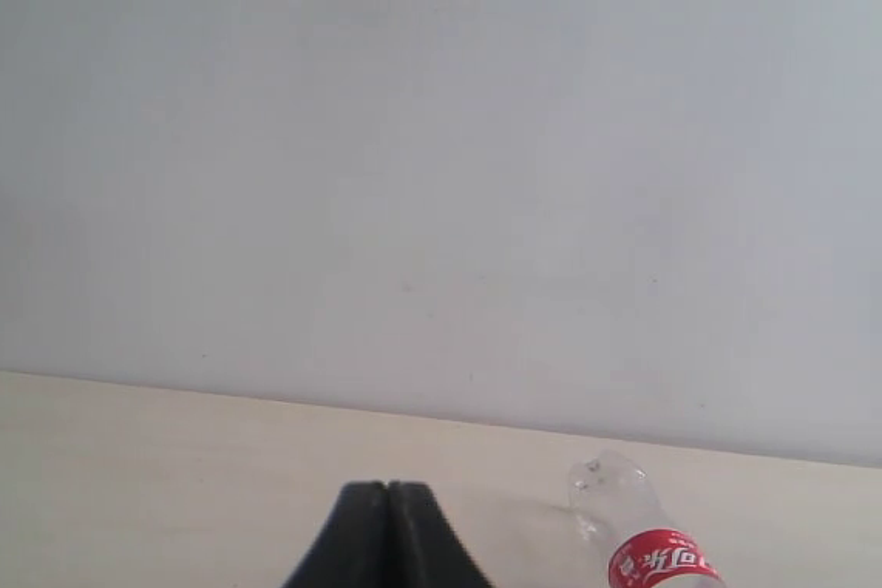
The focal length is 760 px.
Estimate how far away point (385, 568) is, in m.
0.10
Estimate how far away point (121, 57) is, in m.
0.57
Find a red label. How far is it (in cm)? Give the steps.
Location: (657, 556)
Edges: (610, 587), (697, 546)
Size in the image = √((697 − 610)² + (587 − 546)²) = 96 px
Physical size ≈ 5.8 cm
Distance = focal length × physical size / size in the image = 760 × 5.8 / 96 = 45.9 cm
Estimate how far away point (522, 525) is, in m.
0.58
